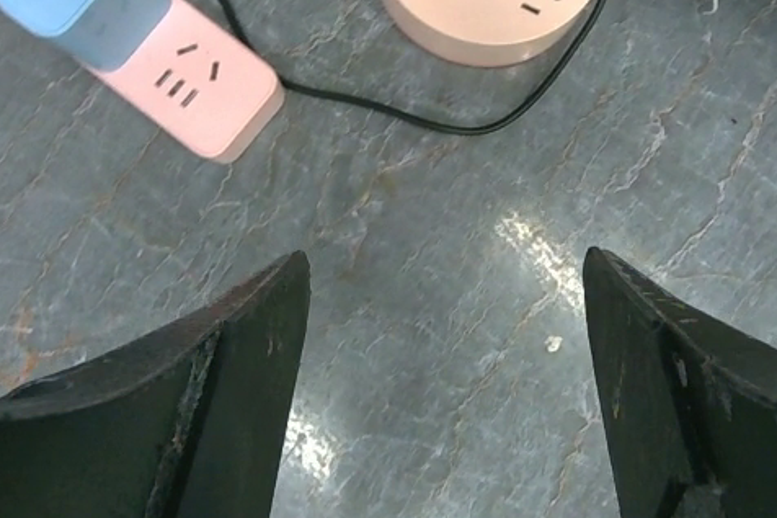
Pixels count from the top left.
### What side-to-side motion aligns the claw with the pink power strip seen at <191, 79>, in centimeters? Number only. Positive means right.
-9.9

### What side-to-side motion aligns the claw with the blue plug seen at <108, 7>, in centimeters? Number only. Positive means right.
-11.4

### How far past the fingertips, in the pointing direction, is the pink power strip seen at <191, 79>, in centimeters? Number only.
10.9

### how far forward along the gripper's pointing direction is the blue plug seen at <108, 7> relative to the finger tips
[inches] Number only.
4.1

